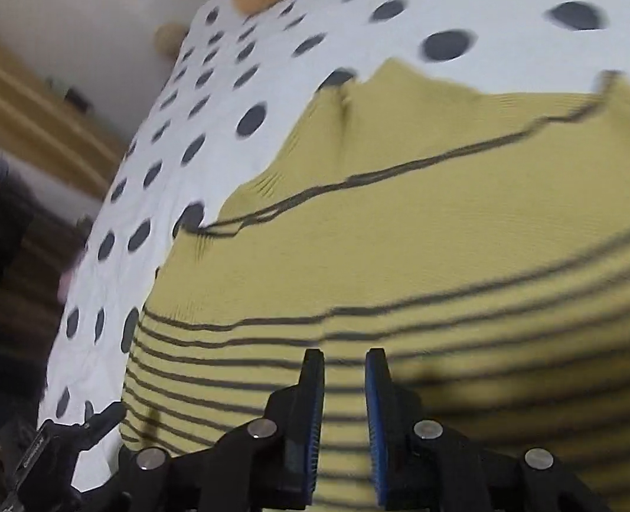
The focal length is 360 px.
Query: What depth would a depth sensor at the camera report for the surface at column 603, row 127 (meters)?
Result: 0.167 m from the camera.
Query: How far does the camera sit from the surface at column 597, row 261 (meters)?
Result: That's 0.149 m.
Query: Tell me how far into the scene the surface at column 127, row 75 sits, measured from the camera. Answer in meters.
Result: Estimated at 1.746 m.
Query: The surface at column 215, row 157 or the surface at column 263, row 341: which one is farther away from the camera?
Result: I think the surface at column 215, row 157.
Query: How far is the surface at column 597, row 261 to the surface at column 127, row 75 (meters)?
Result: 2.310 m
